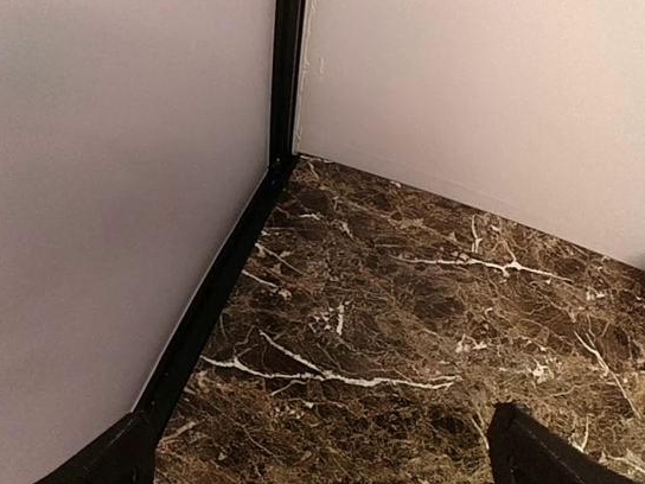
**Question:** Tell me the distance from the viewpoint to the spot at (x=6, y=426).
A: 39.7cm
B: 19.6cm
**Answer:** B: 19.6cm

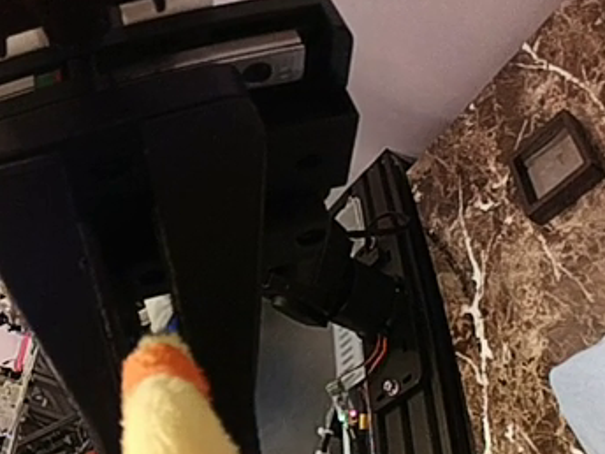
**Question:** Tell me the distance from the viewpoint to the spot at (x=51, y=222).
A: 4.1cm
B: 9.0cm
C: 6.1cm
**Answer:** B: 9.0cm

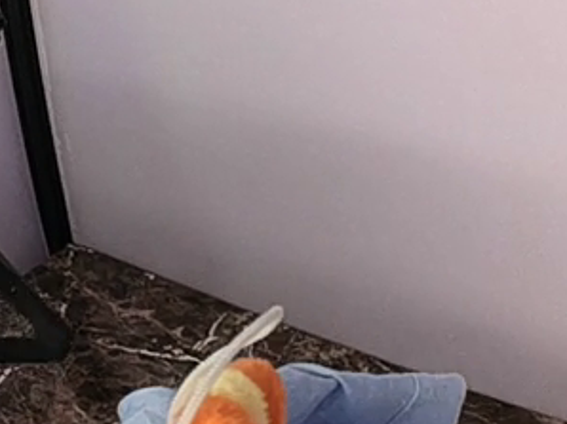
**Question:** Tell me the distance from the viewpoint to the spot at (x=297, y=255).
A: 16.3cm
B: 34.0cm
C: 70.8cm
D: 7.8cm
**Answer:** C: 70.8cm

